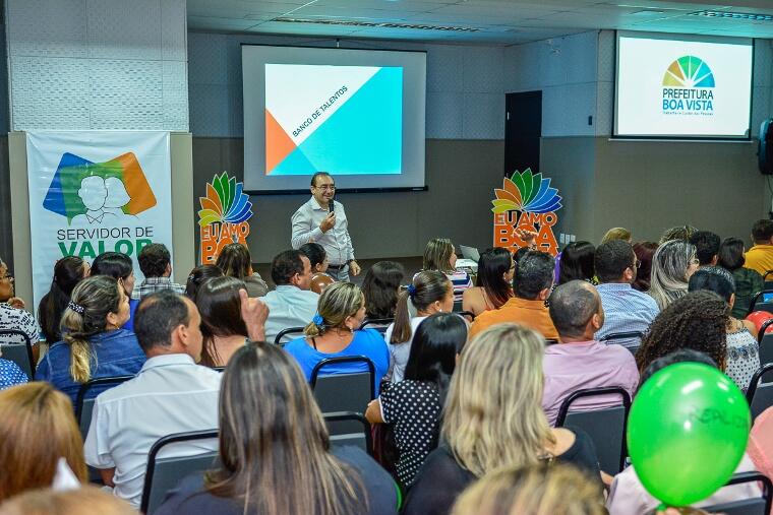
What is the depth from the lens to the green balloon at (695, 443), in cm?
154.0
